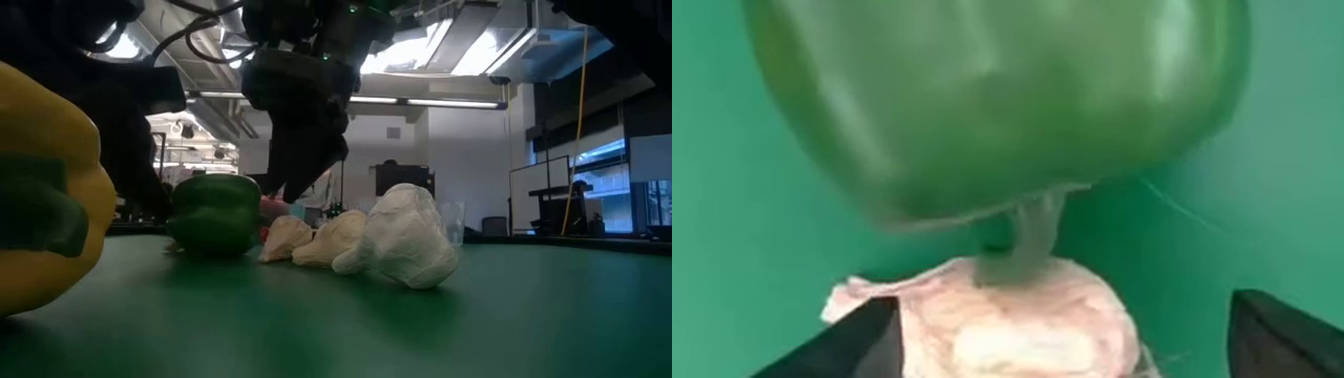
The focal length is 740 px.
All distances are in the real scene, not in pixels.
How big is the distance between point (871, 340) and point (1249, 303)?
0.051 meters

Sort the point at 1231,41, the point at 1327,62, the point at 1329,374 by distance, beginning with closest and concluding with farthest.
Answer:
the point at 1329,374 → the point at 1231,41 → the point at 1327,62

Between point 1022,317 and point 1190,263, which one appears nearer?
point 1022,317

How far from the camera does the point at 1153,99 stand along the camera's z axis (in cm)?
9.9

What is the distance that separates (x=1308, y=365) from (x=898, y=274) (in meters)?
0.107

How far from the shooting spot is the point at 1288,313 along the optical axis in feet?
0.323

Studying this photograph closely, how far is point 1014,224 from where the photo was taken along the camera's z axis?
0.527ft

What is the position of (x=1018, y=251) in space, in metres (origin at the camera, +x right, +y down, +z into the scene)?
(0.002, 0.013, 0.151)

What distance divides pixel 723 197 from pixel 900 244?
0.152ft

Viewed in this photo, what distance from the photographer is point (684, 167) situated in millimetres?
180

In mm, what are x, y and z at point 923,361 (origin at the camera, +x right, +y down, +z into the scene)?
(-17, 34, 145)

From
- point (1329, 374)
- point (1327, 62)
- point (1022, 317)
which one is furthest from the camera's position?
point (1327, 62)

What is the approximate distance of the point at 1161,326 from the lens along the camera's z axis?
0.165m

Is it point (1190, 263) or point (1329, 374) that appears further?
point (1190, 263)

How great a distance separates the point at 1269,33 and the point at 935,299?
0.091 m

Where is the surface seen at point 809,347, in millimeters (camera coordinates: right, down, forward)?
(-23, 19, 86)

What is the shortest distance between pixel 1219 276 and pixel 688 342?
0.128m

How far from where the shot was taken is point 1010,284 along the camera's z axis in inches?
5.65

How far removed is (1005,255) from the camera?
0.494ft

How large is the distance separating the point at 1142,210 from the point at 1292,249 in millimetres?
33

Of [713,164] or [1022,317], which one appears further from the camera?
[713,164]

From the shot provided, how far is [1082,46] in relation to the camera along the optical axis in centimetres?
9.6

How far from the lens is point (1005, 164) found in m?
0.102
